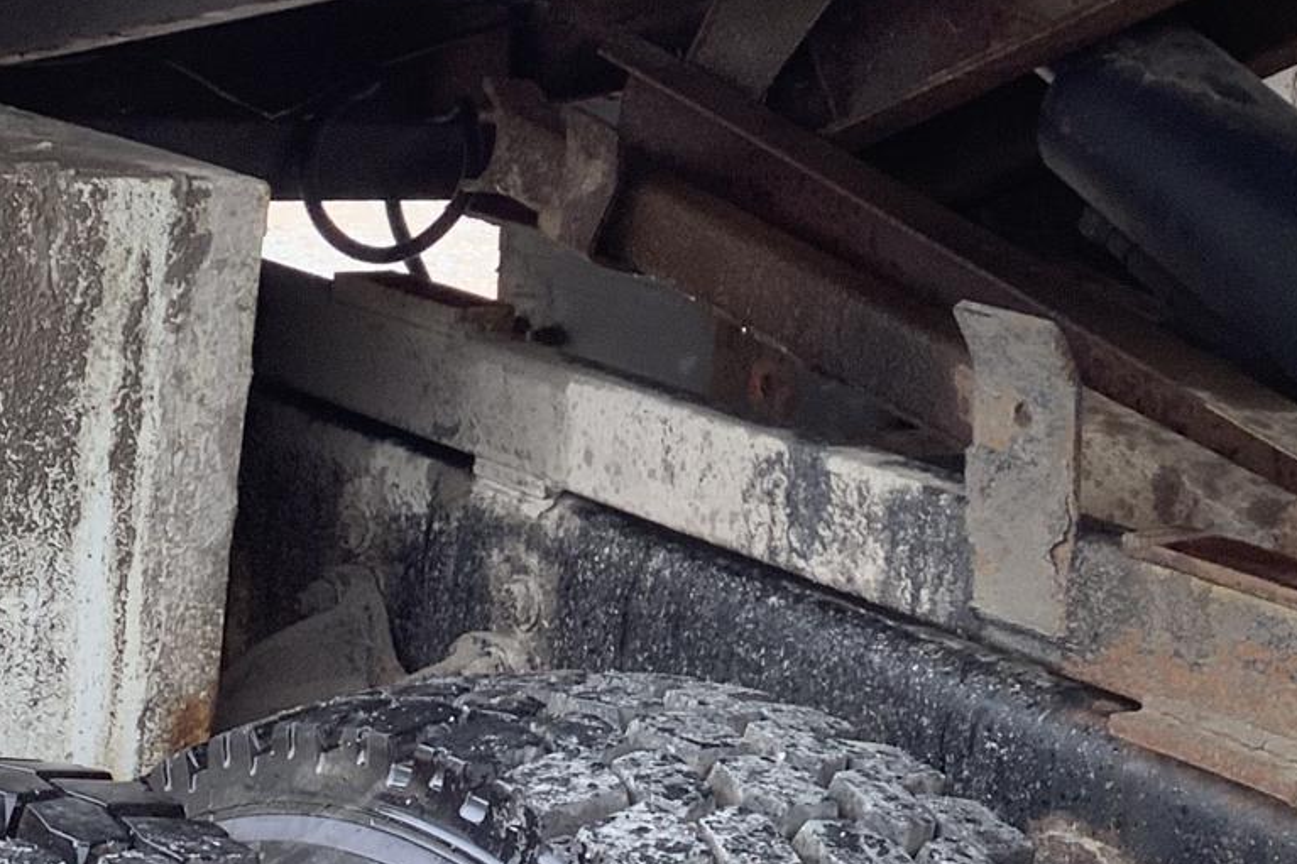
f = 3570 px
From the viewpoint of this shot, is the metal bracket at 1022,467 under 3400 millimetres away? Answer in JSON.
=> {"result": true}
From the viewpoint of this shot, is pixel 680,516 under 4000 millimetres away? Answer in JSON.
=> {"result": true}
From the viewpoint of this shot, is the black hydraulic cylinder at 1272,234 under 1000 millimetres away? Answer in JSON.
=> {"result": false}
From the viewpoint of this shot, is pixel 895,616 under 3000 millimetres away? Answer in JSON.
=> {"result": true}
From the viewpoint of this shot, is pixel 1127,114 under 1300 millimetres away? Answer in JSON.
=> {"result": false}
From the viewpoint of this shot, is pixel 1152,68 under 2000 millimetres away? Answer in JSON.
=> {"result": false}
